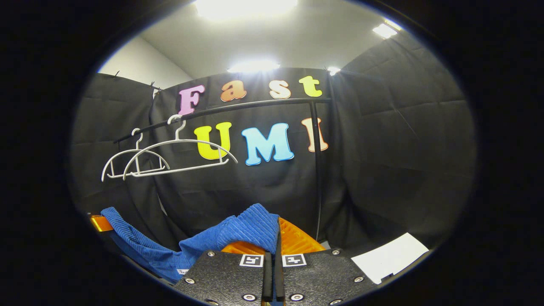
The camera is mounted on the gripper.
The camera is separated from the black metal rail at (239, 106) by 0.365 metres.
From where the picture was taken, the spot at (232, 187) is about 1.016 metres away.
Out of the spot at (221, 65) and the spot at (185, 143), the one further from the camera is the spot at (221, 65).
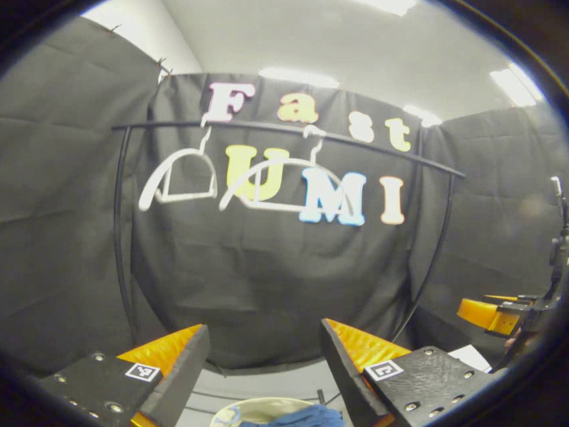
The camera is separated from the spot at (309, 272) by 1.058 metres.
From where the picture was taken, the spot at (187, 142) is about 1.006 metres away.
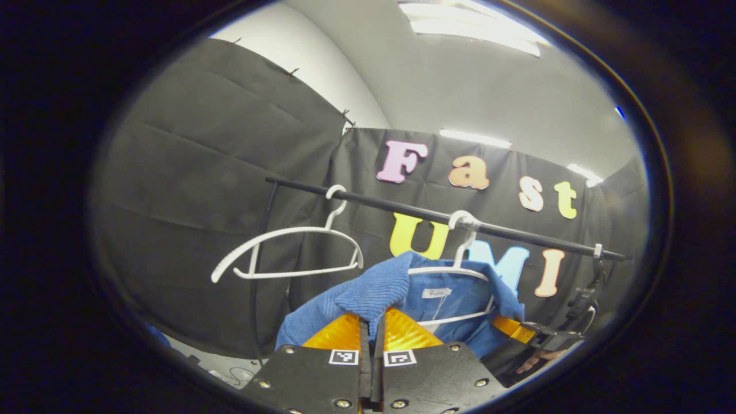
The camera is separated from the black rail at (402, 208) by 0.293 metres.
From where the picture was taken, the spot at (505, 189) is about 0.843 metres away.
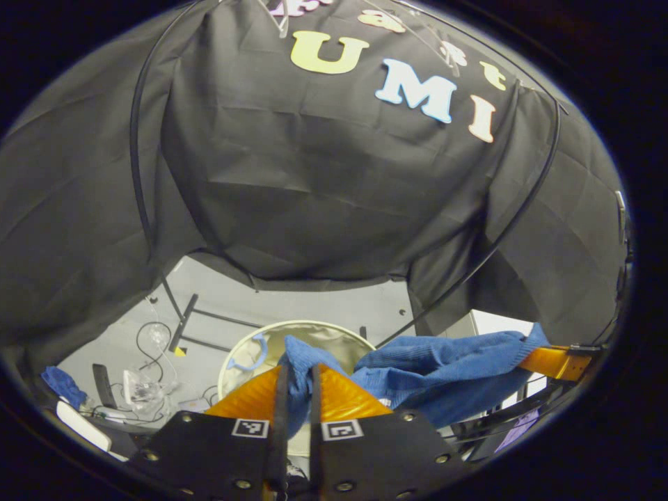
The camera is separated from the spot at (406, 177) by 0.908 metres.
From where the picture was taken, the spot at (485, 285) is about 1.022 metres away.
